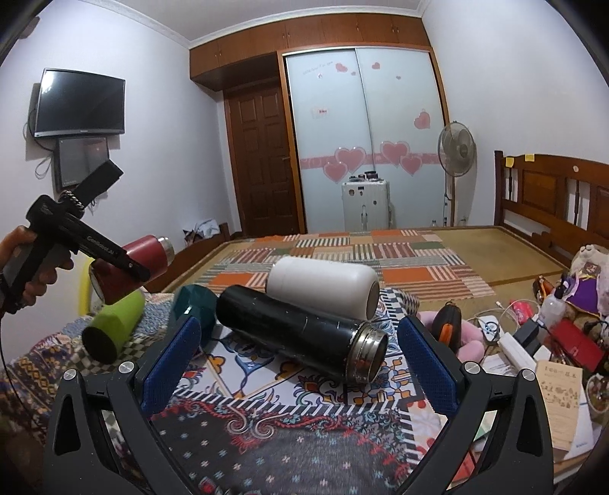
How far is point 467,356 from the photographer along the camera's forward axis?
331mm

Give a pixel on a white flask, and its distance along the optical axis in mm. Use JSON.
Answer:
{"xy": [324, 285], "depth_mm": 263}

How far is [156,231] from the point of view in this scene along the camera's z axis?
5.260ft

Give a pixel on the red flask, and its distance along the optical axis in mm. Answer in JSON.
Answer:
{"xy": [148, 259], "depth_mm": 256}

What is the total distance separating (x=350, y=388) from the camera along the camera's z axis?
0.640 ft

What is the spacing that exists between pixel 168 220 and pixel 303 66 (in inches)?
74.53

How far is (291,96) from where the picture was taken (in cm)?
187.9

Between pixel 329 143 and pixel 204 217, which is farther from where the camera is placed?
pixel 204 217

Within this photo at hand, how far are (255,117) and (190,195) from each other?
4.288ft

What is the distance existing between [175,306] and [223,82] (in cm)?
295.5

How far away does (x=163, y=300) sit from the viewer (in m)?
0.432

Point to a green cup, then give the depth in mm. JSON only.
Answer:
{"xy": [113, 323], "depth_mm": 254}

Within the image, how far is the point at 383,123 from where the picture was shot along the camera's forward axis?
1.812 m

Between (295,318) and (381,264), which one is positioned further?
(381,264)

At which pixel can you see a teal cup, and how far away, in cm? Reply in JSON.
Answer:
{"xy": [194, 304], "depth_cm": 27.4}

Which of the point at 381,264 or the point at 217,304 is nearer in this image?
the point at 217,304

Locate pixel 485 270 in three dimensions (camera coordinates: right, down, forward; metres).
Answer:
(0.730, 0.073, 0.698)

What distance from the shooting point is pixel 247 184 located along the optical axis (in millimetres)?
2839

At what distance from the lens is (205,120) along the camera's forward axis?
2274mm

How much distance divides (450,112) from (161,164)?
2.639 metres

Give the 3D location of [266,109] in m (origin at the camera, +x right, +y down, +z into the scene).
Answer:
(-0.386, -1.731, 2.467)
